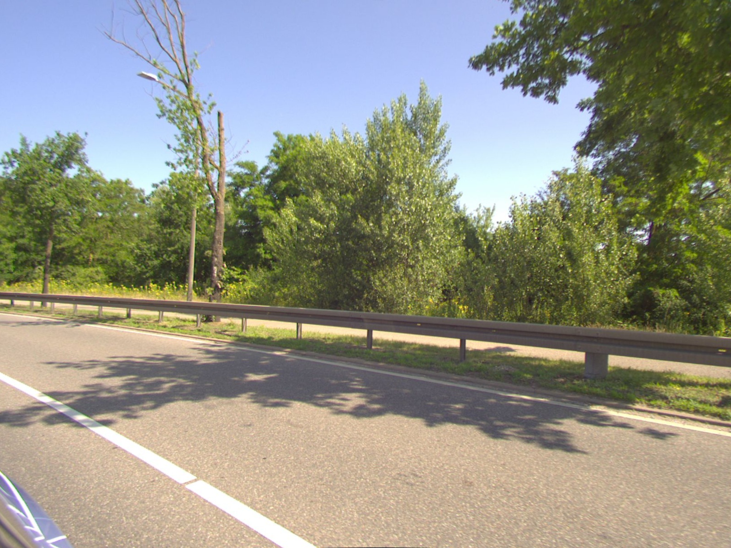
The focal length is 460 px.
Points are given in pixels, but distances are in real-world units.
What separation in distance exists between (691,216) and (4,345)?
18.8m

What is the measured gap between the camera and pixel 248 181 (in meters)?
29.7

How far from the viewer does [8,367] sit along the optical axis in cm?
786

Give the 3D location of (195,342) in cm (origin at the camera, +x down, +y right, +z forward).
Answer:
(149, -378, 1034)

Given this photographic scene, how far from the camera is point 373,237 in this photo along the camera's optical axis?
14.8m

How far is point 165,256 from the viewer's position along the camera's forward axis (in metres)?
36.4

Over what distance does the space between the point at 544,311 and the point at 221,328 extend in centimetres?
919

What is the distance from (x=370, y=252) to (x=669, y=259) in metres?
10.8

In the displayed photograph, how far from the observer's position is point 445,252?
15.9 m

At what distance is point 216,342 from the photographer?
10.1 m

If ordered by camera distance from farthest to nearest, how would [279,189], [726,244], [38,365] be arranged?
[279,189] → [726,244] → [38,365]

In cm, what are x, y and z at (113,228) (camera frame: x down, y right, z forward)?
(-419, -2376, 4392)

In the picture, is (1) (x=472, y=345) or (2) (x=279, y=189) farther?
(2) (x=279, y=189)

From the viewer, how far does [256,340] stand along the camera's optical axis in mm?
9581

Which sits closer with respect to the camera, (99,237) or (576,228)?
(576,228)

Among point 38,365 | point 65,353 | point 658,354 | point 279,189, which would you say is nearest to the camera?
point 658,354

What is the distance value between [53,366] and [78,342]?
3149 millimetres

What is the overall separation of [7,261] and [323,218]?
4129 cm

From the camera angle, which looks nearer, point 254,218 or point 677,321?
point 677,321

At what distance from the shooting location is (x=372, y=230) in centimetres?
1458

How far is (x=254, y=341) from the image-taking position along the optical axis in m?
9.70

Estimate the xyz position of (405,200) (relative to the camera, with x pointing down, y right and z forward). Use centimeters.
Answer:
(-224, 128, 1425)

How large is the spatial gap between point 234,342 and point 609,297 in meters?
9.70
